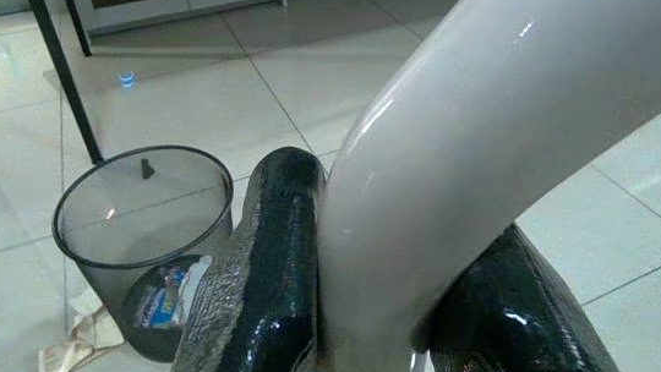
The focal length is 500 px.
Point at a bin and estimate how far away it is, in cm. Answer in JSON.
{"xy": [145, 224], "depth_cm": 82.3}
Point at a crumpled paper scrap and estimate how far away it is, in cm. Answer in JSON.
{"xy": [71, 346], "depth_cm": 75.1}
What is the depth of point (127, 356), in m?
0.74
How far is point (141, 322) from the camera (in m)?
0.69
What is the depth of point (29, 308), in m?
0.80
